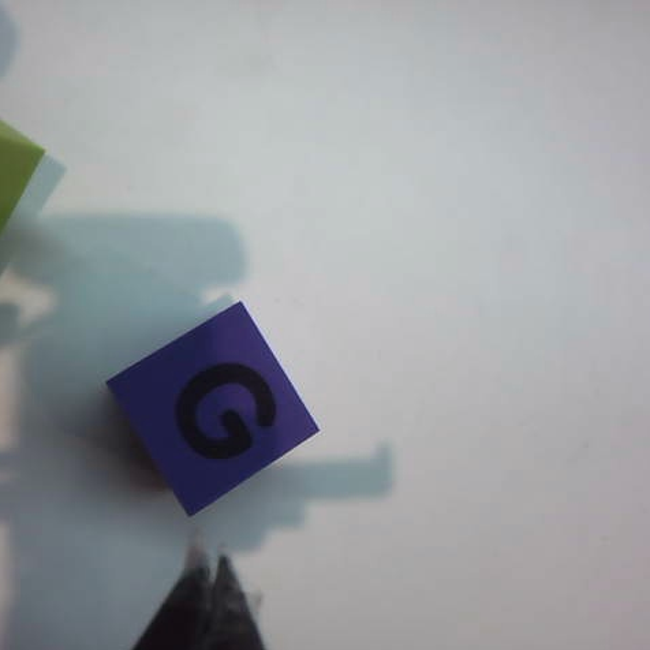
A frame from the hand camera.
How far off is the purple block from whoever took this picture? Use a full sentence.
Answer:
Looking through the camera, the purple block is about 19.8 cm away.
